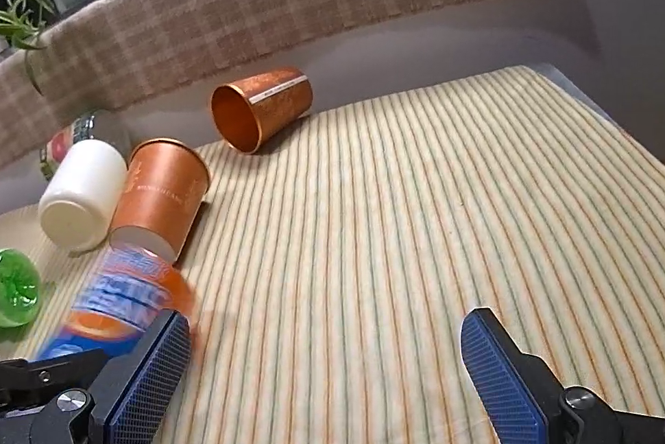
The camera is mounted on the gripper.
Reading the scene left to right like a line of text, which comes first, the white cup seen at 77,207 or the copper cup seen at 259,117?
the white cup

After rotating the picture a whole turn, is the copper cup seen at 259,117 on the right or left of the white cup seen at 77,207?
right

